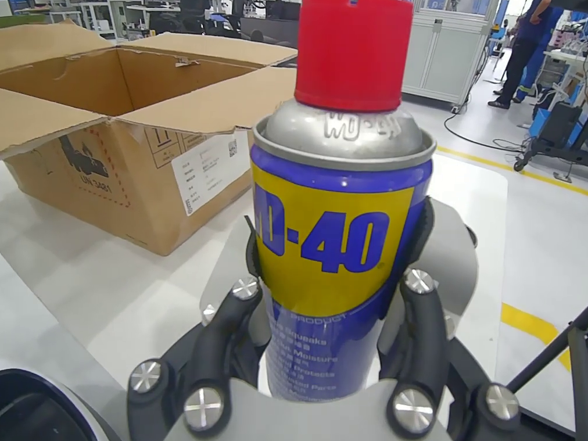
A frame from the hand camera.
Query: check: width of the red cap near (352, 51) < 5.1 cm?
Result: yes
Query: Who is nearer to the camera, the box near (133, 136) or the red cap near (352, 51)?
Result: The red cap is closer.
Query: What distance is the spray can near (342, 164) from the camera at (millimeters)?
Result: That's 75 mm.
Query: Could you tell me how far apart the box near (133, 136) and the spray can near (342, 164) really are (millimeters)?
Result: The distance is about 237 mm.
